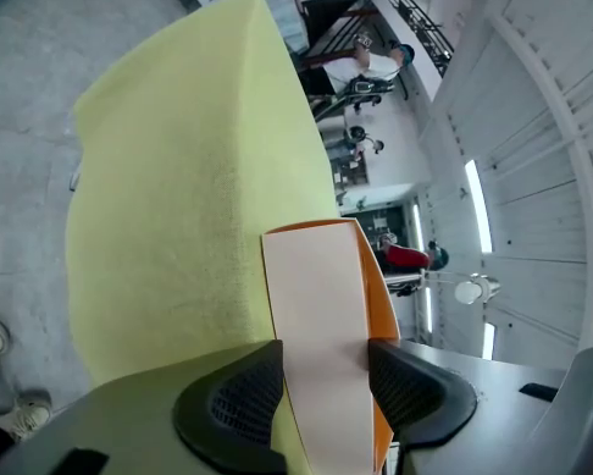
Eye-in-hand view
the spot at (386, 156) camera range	396.0 cm
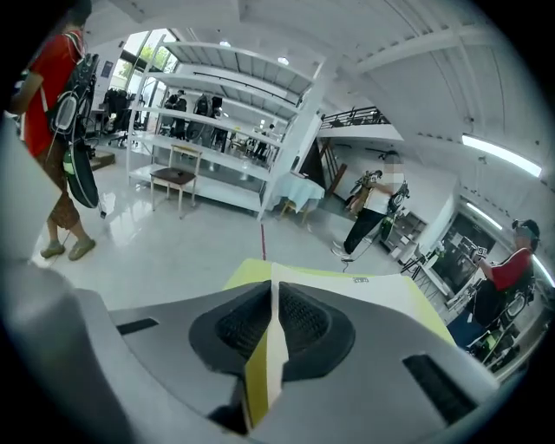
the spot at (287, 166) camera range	185.4 cm
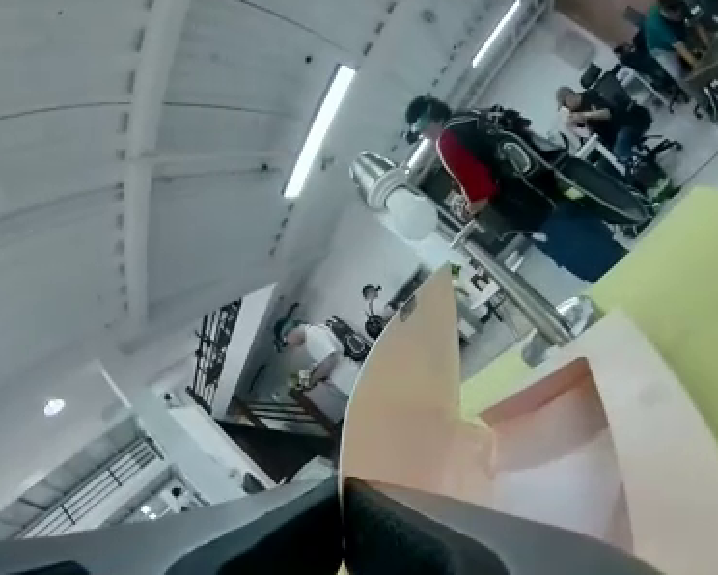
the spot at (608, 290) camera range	42.3 cm
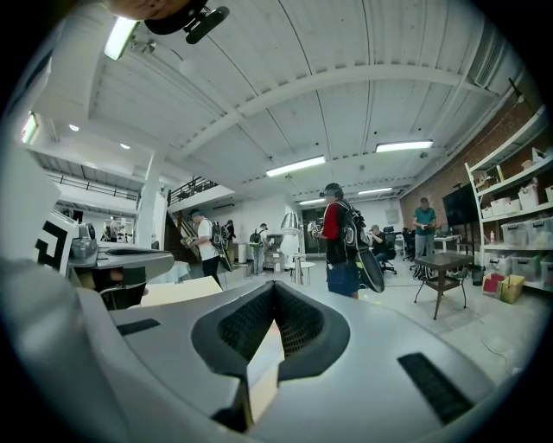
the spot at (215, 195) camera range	460.2 cm
